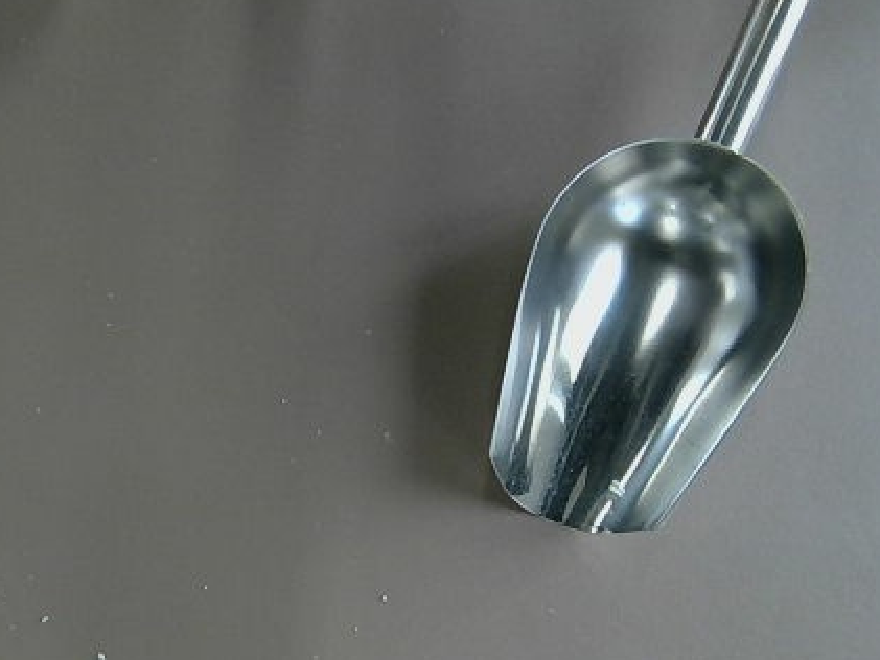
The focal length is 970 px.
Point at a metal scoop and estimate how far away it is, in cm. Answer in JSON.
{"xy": [663, 280], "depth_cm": 36.4}
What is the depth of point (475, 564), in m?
0.38
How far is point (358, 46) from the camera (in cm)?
39.6
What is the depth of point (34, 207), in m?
0.39
